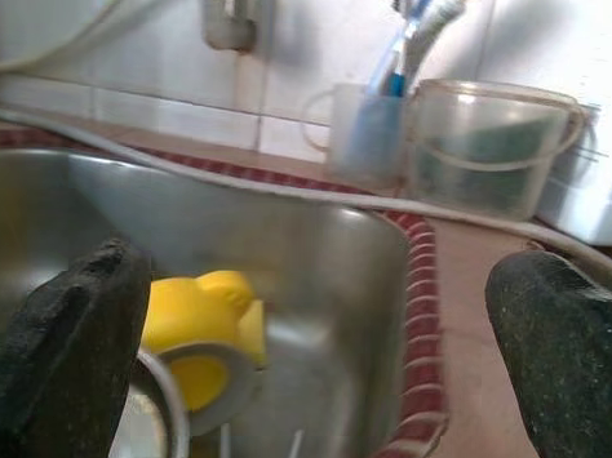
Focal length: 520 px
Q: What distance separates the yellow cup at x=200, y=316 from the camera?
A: 36.1 centimetres.
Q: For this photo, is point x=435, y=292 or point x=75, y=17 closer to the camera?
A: Point x=435, y=292.
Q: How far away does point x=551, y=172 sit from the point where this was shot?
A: 42.3 centimetres.
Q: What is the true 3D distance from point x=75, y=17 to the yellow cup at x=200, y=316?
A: 36.0 centimetres.
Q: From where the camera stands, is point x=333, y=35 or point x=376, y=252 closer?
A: Point x=376, y=252.
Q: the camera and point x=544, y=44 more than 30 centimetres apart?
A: Yes.
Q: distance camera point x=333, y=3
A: 47.4 centimetres.
